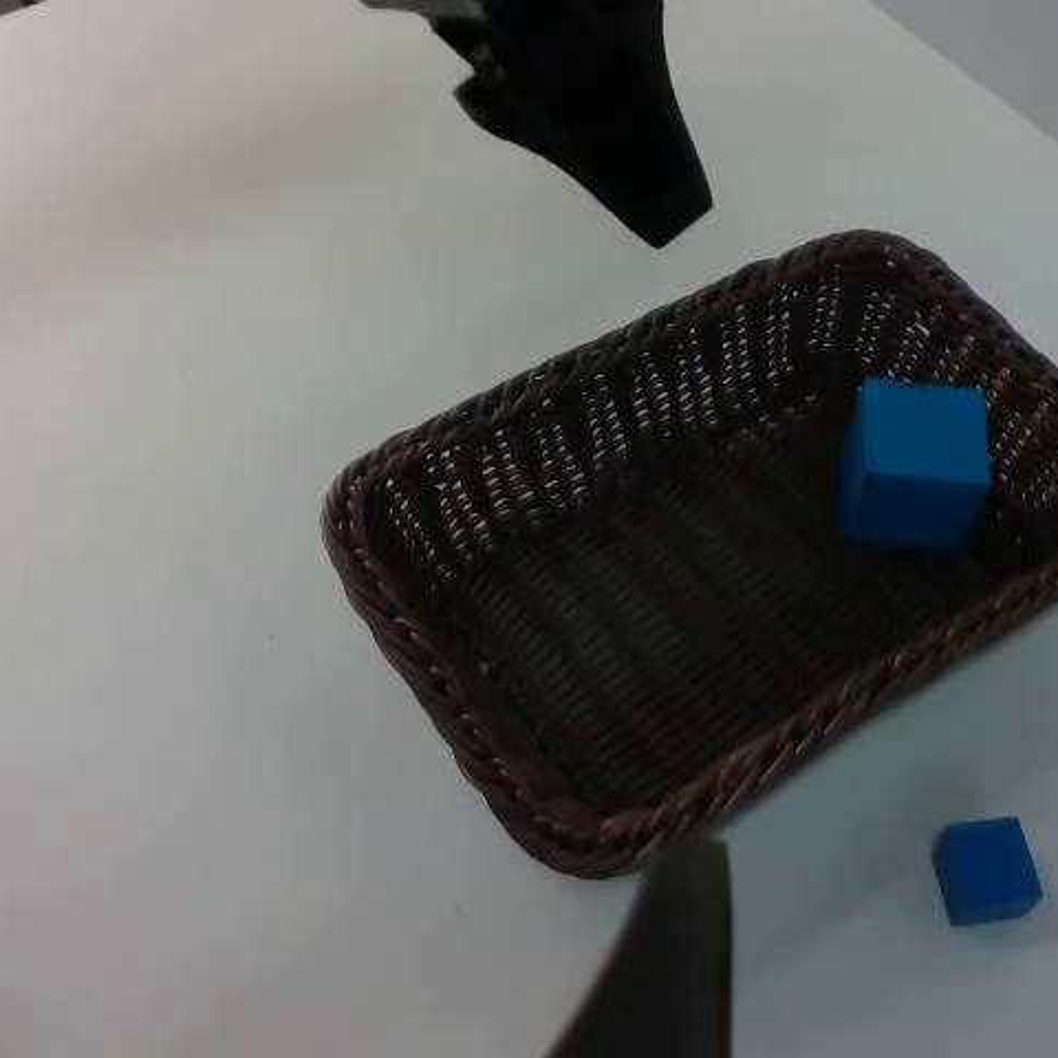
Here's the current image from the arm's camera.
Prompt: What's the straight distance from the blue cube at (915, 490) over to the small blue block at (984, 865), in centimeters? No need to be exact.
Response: about 15 centimeters

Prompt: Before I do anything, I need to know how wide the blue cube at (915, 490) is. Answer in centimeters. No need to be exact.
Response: about 6 centimeters

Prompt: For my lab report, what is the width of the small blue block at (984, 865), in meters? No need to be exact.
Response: about 0.03 meters

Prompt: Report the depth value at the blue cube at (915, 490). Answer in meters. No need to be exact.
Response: about 0.53 meters

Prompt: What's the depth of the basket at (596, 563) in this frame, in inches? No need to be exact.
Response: about 22 inches

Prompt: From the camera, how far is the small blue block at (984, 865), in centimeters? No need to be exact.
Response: about 48 centimeters

